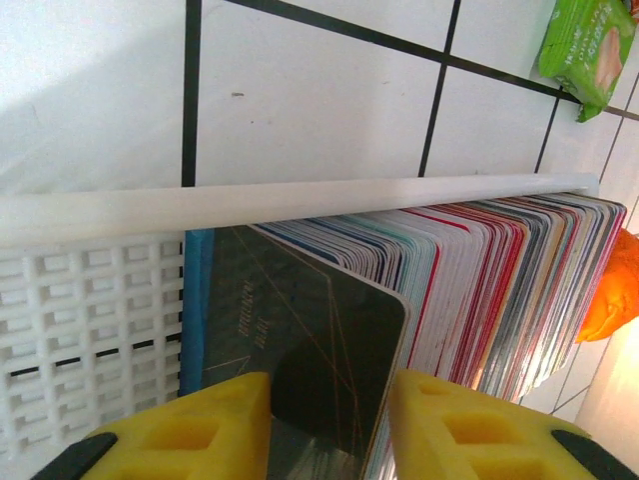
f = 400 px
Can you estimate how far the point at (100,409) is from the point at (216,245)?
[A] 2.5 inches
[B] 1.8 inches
[A]
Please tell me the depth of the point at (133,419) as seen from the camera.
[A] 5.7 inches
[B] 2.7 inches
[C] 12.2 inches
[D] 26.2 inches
[B]
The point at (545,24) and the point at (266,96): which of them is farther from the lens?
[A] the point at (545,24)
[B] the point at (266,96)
[A]
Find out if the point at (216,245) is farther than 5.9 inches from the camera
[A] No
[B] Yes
[A]
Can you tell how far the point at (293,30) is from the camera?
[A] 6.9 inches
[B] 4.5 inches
[B]
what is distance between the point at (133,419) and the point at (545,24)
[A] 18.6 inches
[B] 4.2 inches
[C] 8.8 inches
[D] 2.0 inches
[C]
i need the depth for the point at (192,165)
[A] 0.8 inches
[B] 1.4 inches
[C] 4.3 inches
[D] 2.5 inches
[C]
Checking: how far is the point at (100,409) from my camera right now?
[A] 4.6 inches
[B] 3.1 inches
[A]
